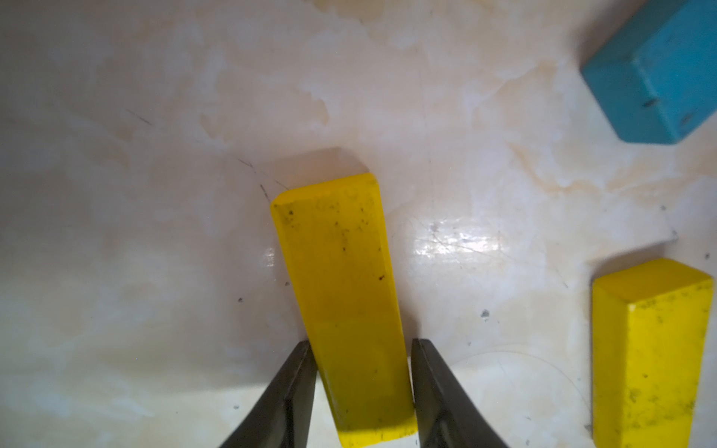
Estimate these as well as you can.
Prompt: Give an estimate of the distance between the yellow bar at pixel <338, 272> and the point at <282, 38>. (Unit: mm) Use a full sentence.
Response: The yellow bar at pixel <338, 272> and the point at <282, 38> are 62 millimeters apart.

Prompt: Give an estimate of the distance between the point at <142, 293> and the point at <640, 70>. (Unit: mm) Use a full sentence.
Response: The point at <142, 293> and the point at <640, 70> are 158 millimeters apart.

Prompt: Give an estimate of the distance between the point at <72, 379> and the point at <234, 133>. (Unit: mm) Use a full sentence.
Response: The point at <72, 379> and the point at <234, 133> are 107 millimeters apart.

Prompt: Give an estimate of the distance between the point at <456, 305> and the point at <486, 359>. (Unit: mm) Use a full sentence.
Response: The point at <456, 305> and the point at <486, 359> are 30 millimeters apart.

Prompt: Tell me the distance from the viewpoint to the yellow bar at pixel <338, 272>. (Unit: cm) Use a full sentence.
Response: Looking through the camera, the yellow bar at pixel <338, 272> is about 7.2 centimeters away.

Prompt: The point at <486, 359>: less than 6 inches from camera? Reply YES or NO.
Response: YES

